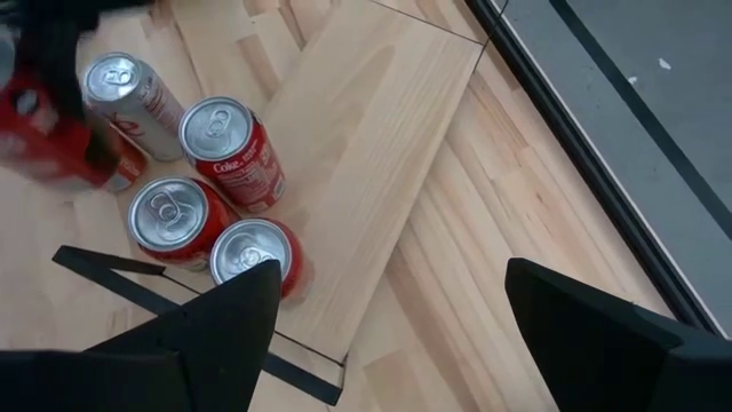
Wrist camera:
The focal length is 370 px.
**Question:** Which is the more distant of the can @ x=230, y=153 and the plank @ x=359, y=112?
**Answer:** The plank

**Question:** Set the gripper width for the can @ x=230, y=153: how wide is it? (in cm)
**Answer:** 5.8cm

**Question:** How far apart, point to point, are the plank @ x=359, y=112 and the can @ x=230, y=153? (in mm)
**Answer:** 191mm

